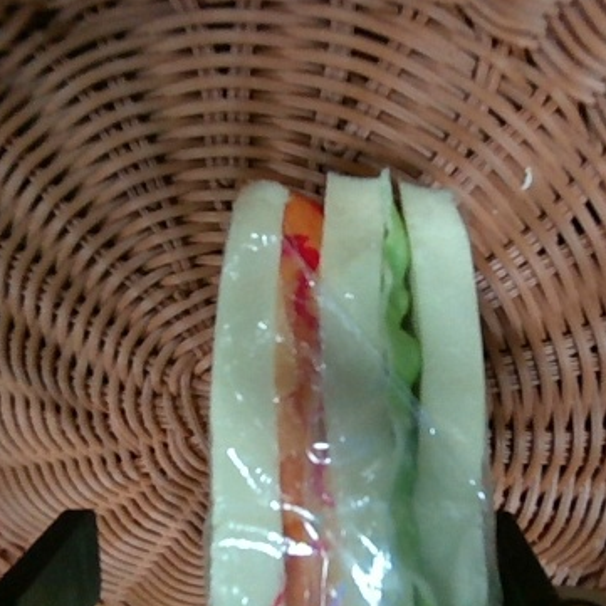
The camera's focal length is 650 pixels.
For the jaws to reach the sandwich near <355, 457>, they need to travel 1.4 cm to the right, 3.6 cm up and 4.8 cm back.
